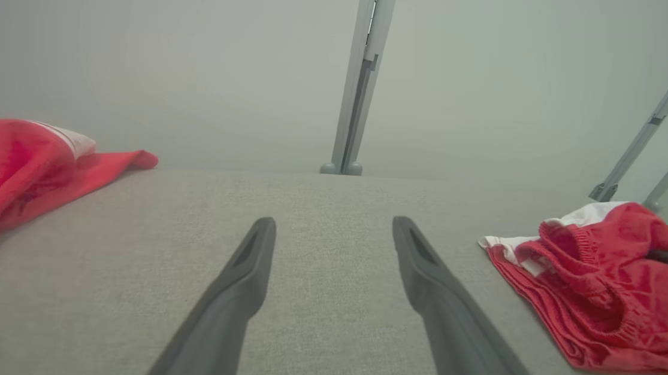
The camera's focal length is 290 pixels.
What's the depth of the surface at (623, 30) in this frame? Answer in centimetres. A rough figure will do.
69 centimetres
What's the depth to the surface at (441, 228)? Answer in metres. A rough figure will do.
0.33 metres
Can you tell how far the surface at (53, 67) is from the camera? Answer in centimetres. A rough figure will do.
51 centimetres
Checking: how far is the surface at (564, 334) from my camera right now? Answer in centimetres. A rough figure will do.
22 centimetres
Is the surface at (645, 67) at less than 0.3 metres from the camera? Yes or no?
No
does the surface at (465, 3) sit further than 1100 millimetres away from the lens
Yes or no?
No
